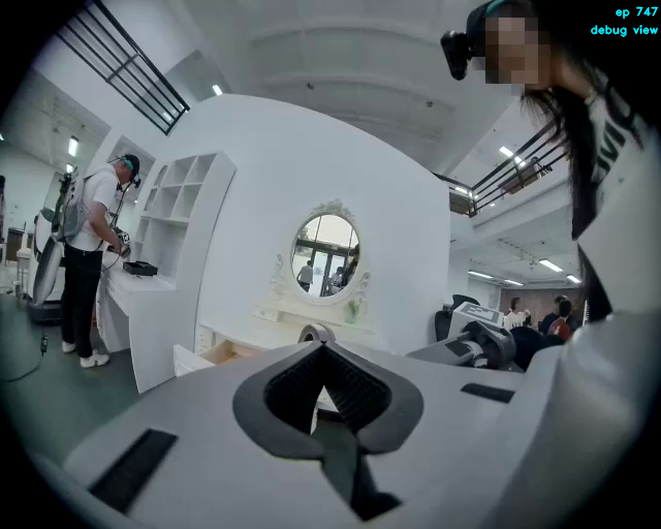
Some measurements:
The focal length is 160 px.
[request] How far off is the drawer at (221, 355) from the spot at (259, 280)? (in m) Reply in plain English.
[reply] The distance of the spot at (259, 280) from the drawer at (221, 355) is about 0.567 m.
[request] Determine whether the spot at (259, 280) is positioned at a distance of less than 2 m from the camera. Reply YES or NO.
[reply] YES
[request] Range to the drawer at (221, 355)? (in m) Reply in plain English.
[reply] The camera sees the drawer at (221, 355) at a depth of 0.528 m.
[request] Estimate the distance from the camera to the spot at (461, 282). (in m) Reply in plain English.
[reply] From where the picture was taken, the spot at (461, 282) is about 3.016 m away.
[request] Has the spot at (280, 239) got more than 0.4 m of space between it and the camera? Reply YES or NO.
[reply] YES
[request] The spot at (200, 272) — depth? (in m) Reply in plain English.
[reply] The depth of the spot at (200, 272) is 1.060 m.
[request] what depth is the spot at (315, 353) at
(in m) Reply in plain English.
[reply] In this image, the depth of the spot at (315, 353) is roughly 0.094 m.
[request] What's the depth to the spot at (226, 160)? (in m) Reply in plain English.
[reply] The spot at (226, 160) lies at roughly 1.032 m from the camera.
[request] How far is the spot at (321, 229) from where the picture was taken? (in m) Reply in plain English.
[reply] Along the camera's viewing axis, the spot at (321, 229) is 1.032 m out.
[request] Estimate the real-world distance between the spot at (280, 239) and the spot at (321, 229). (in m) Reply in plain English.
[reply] The 3D distance between the spot at (280, 239) and the spot at (321, 229) comes to 0.294 m.
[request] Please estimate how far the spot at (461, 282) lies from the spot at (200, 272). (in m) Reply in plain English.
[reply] From the spot at (461, 282) to the spot at (200, 272) it is 4.624 m.
